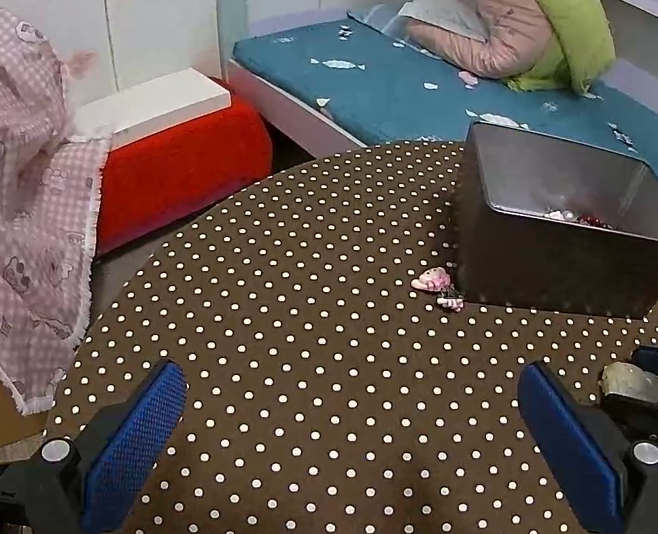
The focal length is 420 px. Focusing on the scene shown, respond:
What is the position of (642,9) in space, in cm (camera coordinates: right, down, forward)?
(110.3, -90.2, 94.3)

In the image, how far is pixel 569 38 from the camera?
975 millimetres

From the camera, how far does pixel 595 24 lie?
38.01 inches

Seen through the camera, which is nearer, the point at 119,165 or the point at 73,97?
the point at 119,165

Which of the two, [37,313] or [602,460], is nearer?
[602,460]

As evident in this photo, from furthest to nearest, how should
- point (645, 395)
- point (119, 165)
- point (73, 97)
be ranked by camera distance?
point (73, 97), point (119, 165), point (645, 395)

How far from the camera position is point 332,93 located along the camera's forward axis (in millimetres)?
1016

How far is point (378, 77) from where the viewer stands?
3.600 feet

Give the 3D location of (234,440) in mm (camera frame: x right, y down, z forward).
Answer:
(-44, 79, 175)

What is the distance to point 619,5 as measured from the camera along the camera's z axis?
1050 millimetres

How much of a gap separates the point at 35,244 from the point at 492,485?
0.800 meters

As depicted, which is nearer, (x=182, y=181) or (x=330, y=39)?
(x=182, y=181)

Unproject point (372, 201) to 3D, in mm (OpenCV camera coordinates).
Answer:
(30, -46, 290)

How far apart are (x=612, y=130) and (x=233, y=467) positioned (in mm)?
1331

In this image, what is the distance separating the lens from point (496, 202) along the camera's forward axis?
28.7 cm

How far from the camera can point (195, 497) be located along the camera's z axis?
0.507 feet

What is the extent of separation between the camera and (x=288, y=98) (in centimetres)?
107.0

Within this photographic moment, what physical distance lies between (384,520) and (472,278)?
0.133m

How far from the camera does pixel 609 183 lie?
0.250 meters

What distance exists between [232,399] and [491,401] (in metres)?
0.127

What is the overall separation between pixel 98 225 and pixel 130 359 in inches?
38.56

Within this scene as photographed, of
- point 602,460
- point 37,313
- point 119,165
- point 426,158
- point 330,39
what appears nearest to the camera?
point 602,460

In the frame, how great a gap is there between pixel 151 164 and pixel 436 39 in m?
0.980
